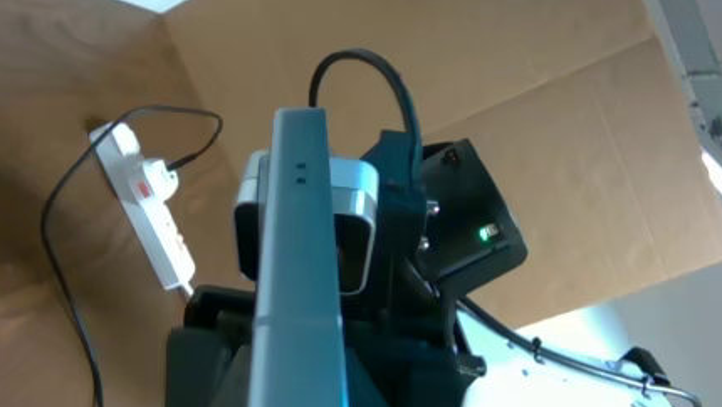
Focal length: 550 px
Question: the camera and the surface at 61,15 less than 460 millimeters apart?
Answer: No

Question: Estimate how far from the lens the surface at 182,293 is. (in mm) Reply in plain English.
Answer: I'd estimate 680 millimeters.

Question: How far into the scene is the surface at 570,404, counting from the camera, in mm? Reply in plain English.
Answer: The surface at 570,404 sits about 355 millimeters away.

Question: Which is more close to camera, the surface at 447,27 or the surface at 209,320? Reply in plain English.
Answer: The surface at 209,320, by the look of it.

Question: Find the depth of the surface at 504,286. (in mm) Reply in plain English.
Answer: It's 1075 millimeters away.

